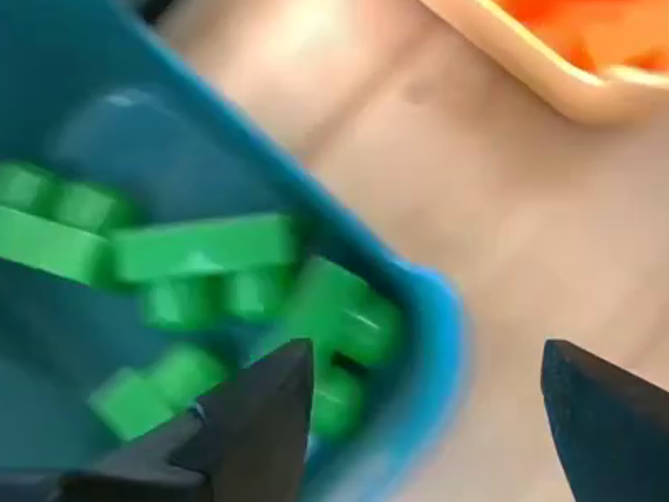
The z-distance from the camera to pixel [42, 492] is 3.6 centimeters.
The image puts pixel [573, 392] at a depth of 8.7 centimeters.
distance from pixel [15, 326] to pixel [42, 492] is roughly 24.4 centimeters
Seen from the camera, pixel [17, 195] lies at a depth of 23.0 centimeters.
